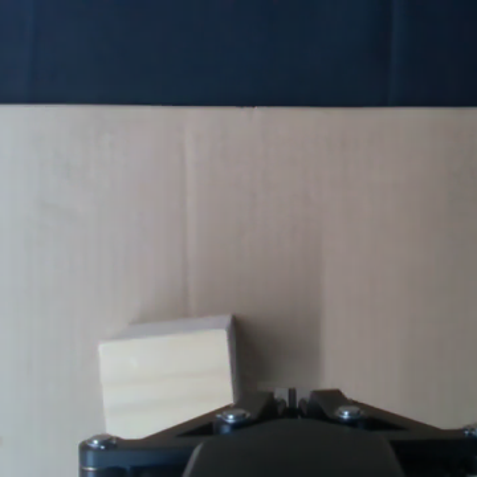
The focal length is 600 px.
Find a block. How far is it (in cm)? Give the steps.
Pixel: (168, 372)
Endpoints: (102, 384), (234, 371)
Apparent size = √((234 − 102)² + (384 − 371)²) = 133 px
Actual size ≈ 6.7 cm
Distance = focal length × actual size / apparent size = 600 × 6.7 / 133 = 30.2 cm
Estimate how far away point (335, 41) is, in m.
0.372
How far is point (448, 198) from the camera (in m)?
0.368
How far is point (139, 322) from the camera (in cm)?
36.0
